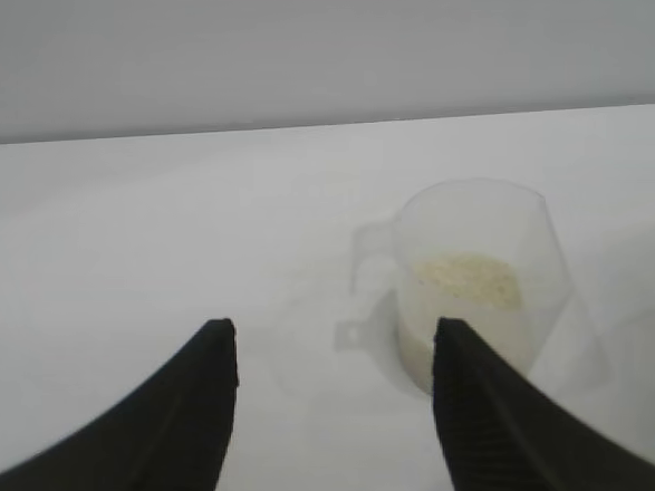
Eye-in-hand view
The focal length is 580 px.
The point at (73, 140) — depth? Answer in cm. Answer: Depth: 42.2 centimetres.
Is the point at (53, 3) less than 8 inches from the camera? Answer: Nope.
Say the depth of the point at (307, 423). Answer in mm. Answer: About 251 millimetres from the camera.
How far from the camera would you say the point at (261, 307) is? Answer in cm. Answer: It's about 29.7 centimetres away.
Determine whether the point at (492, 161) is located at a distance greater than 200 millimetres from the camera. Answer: Yep.
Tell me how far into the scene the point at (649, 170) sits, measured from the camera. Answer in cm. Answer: Around 36.1 centimetres.
